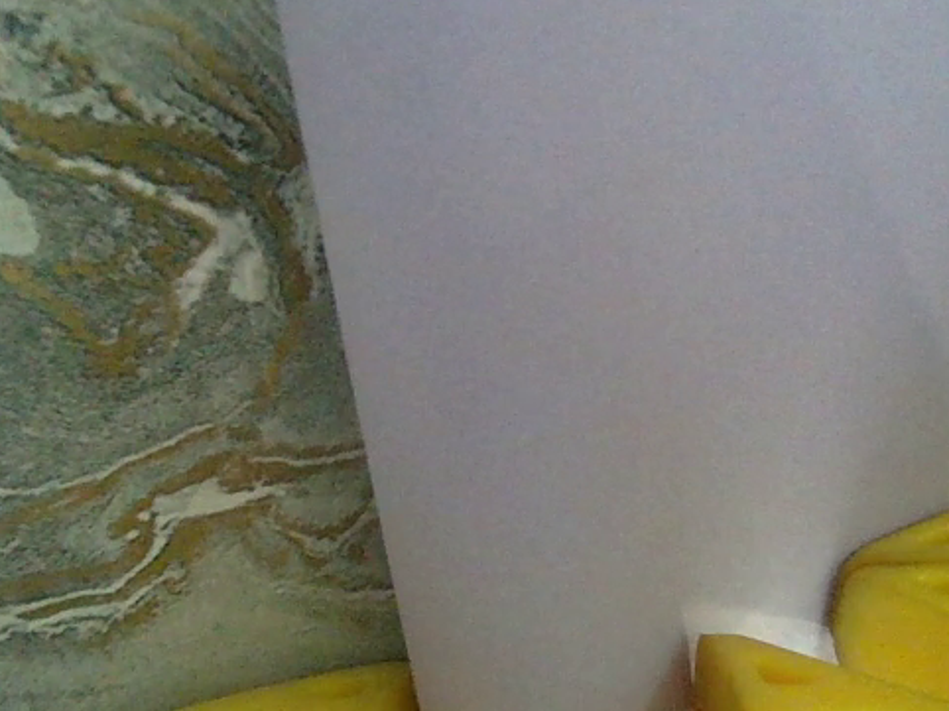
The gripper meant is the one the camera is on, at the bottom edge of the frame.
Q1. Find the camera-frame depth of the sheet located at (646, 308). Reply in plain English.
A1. The sheet located at (646, 308) appears at a camera distance of 79 mm.

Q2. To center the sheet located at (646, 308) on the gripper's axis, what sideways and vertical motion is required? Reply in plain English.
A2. The alignment correction needed for the sheet located at (646, 308) in the end effector's frame is 10 mm to the right and 45 mm up.

